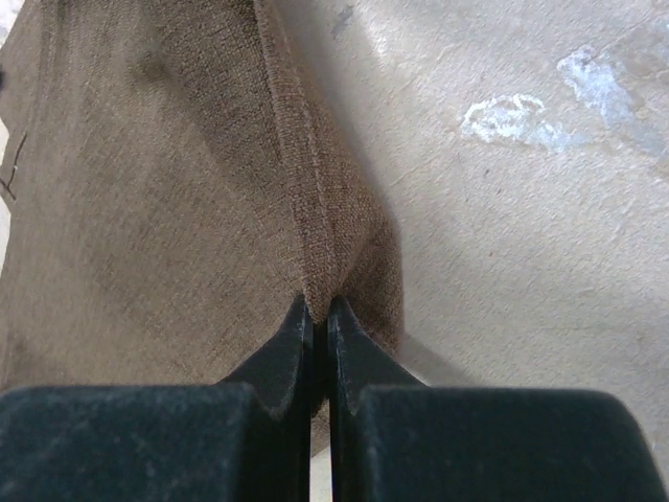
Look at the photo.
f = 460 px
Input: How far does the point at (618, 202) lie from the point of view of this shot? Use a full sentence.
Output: The point at (618, 202) is at a depth of 11.6 cm.
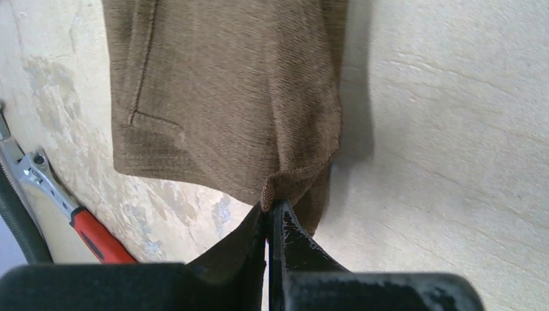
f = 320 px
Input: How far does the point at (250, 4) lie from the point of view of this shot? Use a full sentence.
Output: The point at (250, 4) is at a depth of 14.4 cm.
